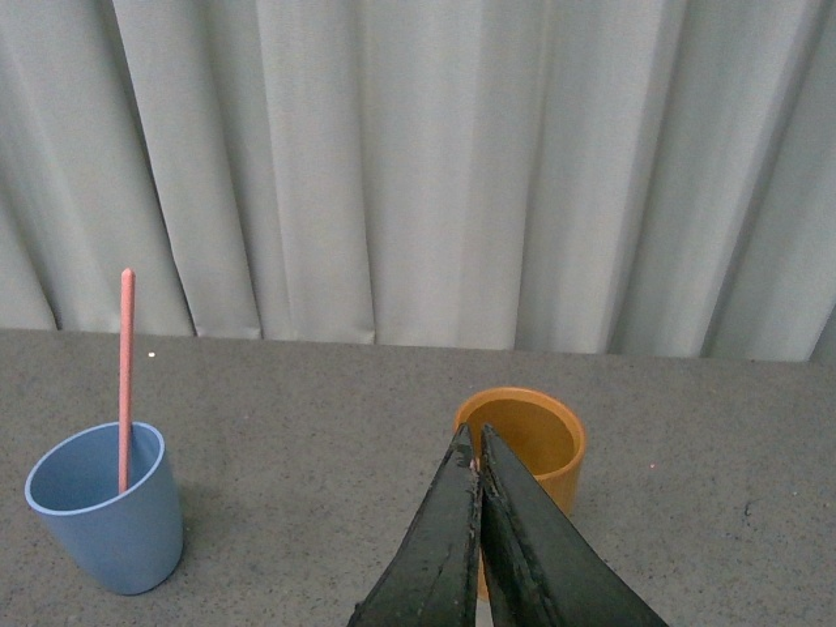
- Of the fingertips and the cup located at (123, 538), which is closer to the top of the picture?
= The fingertips.
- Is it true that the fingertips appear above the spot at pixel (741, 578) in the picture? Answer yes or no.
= Yes.
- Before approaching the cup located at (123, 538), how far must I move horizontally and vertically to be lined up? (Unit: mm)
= left by 193, down by 211
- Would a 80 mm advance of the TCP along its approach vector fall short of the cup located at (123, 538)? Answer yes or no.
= Yes.
